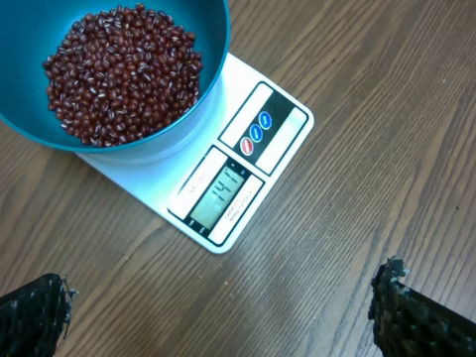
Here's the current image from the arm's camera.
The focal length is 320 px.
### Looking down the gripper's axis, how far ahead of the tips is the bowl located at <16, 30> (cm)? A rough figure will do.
Close to 18 cm.

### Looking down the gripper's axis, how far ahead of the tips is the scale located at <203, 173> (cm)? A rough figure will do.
Close to 17 cm.

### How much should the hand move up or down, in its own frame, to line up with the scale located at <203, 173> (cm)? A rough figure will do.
The up/down offset of the scale located at <203, 173> from the tool axis, in the gripper frame, is 4 cm down.

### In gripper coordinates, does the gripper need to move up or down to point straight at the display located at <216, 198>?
For pointing at the display located at <216, 198>, the required vertical shift in gripper coordinates is down.

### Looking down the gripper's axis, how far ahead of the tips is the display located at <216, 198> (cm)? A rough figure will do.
Close to 16 cm.

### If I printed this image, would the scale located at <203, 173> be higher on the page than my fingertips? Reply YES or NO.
YES.

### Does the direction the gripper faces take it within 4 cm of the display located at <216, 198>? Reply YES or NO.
NO

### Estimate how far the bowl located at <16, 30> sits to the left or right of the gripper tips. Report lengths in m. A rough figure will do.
0.15 m left to line up with the bowl located at <16, 30>.

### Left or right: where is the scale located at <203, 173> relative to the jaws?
Left, I think.

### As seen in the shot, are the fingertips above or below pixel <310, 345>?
The fingertips appear above pixel <310, 345> in the shot.

